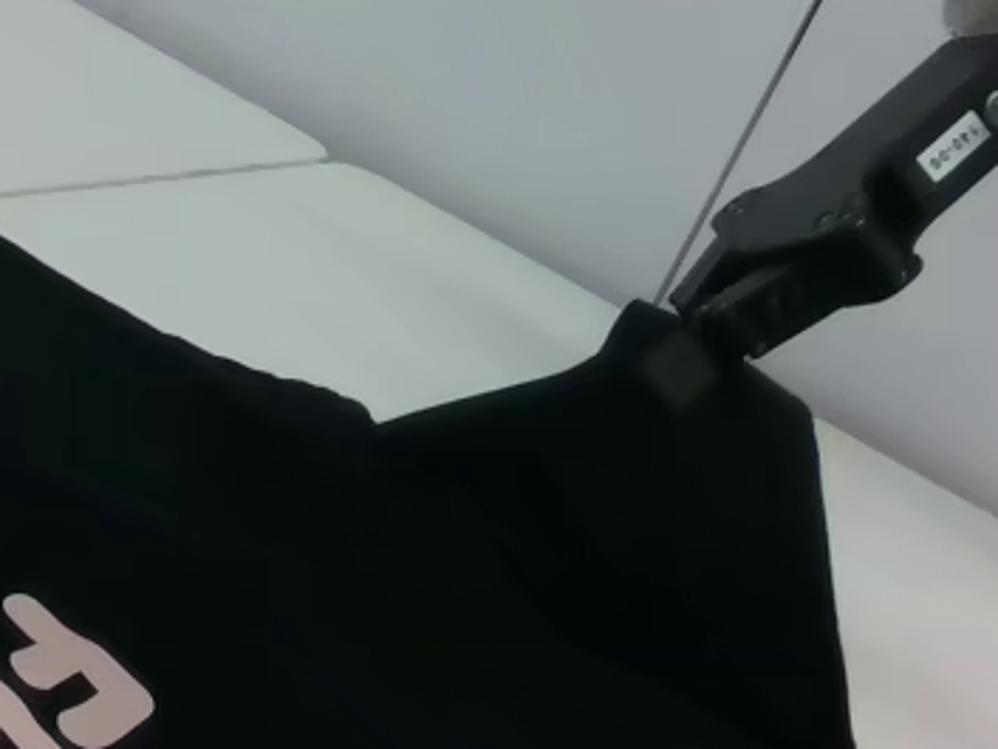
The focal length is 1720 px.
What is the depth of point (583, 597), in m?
0.52
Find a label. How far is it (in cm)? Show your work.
Position in the image: (968, 137)
Edge pixels: (928, 171), (982, 122)
Apparent span = sqrt((982 - 928)^2 + (171 - 122)^2) = 73 px
Real span: about 2.3 cm
Distance from the camera = focal length * real span / apparent span = 1720 * 2.3 / 73 = 54.2 cm
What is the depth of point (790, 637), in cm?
50.1
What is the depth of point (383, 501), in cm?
52.5
